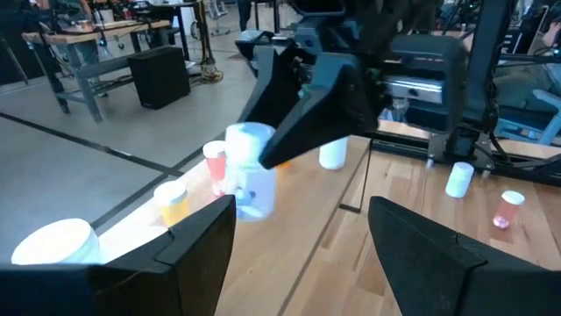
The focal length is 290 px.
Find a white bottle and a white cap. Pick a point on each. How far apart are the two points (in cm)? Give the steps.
White bottle: pixel (250, 180), depth ≈ 18.1 cm
White cap: pixel (511, 197), depth ≈ 44.0 cm
Gap in the image plane ≈ 38.3 cm
Depth gap = 44.0 − 18.1 = 25.9 cm
Straight-line distance = √(gap in the image plane² + depth gap²) = √(38.3² + 25.9²) = 46.2 cm
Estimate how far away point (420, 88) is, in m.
0.167
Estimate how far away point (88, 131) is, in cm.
283.8
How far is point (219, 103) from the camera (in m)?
3.434
